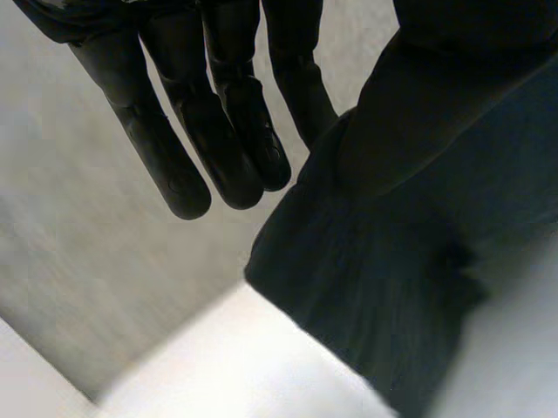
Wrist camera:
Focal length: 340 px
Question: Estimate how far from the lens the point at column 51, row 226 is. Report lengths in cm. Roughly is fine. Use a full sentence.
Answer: Relative to the camera, the point at column 51, row 226 sits at a depth of 61 cm.

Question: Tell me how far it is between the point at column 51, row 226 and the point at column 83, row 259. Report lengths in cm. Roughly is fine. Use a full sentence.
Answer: Measured point to point, the point at column 51, row 226 and the point at column 83, row 259 are 8 cm apart.

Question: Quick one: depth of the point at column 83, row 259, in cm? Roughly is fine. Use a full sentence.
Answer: The depth of the point at column 83, row 259 is 63 cm.

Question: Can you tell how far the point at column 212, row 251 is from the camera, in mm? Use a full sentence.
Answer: In this image, the depth of the point at column 212, row 251 is roughly 710 mm.

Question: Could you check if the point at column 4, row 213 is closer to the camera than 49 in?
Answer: yes

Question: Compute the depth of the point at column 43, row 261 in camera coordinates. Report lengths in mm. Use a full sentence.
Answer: The range from the camera to the point at column 43, row 261 is 607 mm.

